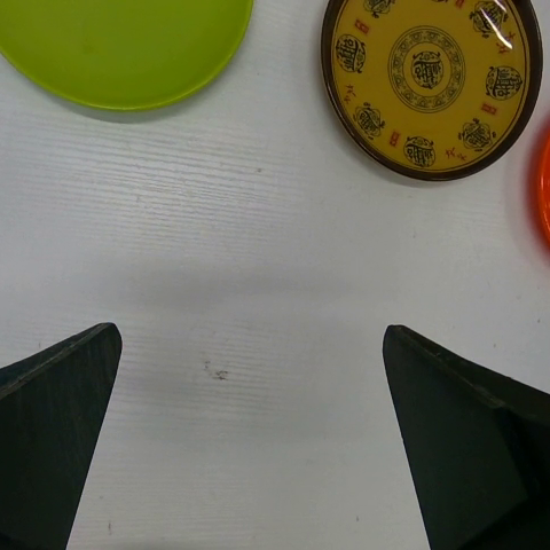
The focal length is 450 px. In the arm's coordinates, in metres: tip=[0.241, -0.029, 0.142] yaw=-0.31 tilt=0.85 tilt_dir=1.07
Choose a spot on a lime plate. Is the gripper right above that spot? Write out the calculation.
Lime plate: pixel (112, 46)
Going straight down, the gripper lands at: (214, 298)
Offset right in the picture ≈ -0.058 m
Offset up in the picture ≈ 0.144 m
Picture right, in the arm's axes = (cos(yaw), sin(yaw)) = (cos(-0.31), sin(-0.31)) = (0.952, -0.305)
Picture up, in the arm's axes = (-sin(yaw), cos(yaw)) = (0.305, 0.952)
Move = offset right · picture right + offset up · picture up = -0.058 · (0.952, -0.305) + 0.144 · (0.305, 0.952) = (-0.011, 0.155) m
Goal = tip + move = (0.241, -0.029) + (-0.011, 0.155) = (0.230, 0.126) m
Distance to move = √((-0.011)² + 0.155²) = 0.155 m
Lined up (within 0.02 m)? 0.155 ≥ 0.02, so no
